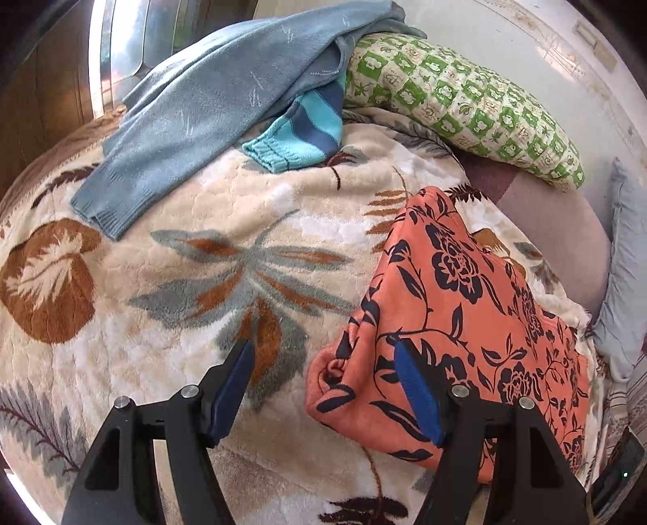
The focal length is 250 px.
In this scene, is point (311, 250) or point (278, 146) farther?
point (278, 146)

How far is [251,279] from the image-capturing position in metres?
0.171

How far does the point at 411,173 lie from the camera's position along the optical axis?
31.8cm

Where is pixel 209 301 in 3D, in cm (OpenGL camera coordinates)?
(-7.5, -1.6, -15.1)

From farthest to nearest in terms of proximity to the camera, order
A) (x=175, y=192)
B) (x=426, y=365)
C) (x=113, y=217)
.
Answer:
(x=175, y=192) > (x=113, y=217) > (x=426, y=365)

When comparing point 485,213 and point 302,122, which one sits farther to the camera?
point 485,213

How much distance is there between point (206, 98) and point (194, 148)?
0.286 feet

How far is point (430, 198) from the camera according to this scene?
24.2 centimetres

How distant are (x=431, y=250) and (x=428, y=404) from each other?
0.153 metres

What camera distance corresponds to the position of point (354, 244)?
0.223m

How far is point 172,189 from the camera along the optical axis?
191 mm

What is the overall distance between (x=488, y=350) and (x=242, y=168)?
29.9 cm

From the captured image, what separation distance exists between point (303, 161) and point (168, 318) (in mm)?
211

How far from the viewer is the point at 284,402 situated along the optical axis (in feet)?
0.441

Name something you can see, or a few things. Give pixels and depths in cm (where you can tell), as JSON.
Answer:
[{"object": "blue-grey sweater", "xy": [210, 105], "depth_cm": 23.3}, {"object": "green-and-white patterned pillow", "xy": [465, 105], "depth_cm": 26.9}, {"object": "striped turquoise sleeve", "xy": [299, 129], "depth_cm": 28.2}, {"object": "cream floral blanket", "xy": [161, 282], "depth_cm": 14.5}, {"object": "pale blue pillow", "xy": [622, 274]}]

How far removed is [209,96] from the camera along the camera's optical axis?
0.229m

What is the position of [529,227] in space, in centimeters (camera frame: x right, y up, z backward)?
(44.2, 10.6, -38.5)

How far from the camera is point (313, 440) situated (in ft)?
0.421
